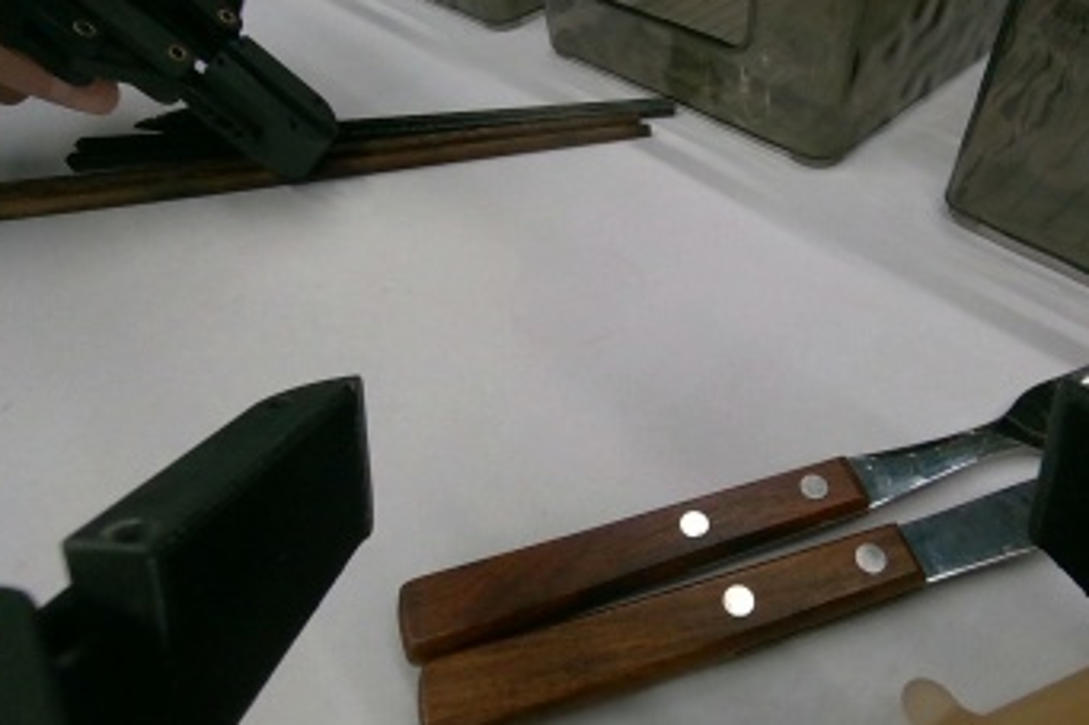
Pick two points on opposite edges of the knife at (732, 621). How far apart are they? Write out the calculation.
Real size ≈ 1.3 cm
Edge pixels: (719, 577), (741, 650)
Apparent size = √((741 − 719)² + (650 − 577)²) = 76 px
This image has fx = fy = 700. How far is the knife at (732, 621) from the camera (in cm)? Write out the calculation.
Depth = focal length × real size ÷ apparent size = 700 × 1.3 ÷ 76 = 12.0 cm
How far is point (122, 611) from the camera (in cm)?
5.4
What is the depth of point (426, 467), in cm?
16.7
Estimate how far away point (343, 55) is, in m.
0.32
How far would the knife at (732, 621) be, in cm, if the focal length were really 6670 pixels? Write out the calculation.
Depth = focal length × real size ÷ apparent size = 6670 × 1.3 ÷ 76 = 114.1 cm
